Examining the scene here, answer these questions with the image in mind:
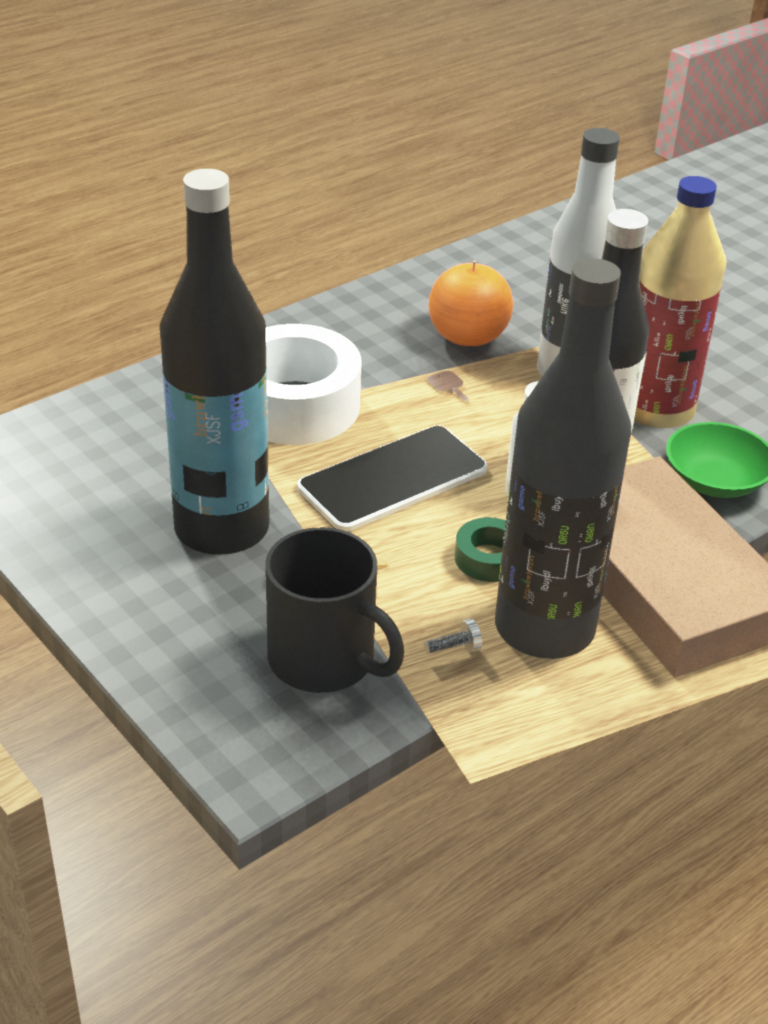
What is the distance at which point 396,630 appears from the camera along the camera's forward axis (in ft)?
3.284

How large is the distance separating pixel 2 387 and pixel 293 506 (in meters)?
1.466

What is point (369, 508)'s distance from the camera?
1193 millimetres

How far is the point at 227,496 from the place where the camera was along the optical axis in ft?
3.679

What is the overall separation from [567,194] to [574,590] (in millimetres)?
2244

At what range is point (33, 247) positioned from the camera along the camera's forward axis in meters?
2.901

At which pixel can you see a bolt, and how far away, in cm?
[462,637], 107.4 cm

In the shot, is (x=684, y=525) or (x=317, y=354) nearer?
(x=684, y=525)

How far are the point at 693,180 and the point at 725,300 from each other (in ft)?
0.973

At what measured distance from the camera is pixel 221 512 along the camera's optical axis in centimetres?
113.0

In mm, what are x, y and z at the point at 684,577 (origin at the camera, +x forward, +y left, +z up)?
(1098, -222, -48)

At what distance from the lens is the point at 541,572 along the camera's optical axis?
3.383 ft

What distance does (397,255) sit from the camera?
2.926 m

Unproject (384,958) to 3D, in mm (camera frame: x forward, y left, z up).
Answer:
(1701, -1, -511)

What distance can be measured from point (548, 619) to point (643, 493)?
6.75 inches

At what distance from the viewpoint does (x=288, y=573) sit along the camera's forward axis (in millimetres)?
1062

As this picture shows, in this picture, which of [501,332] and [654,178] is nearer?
[501,332]

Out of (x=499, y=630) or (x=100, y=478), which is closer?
(x=499, y=630)
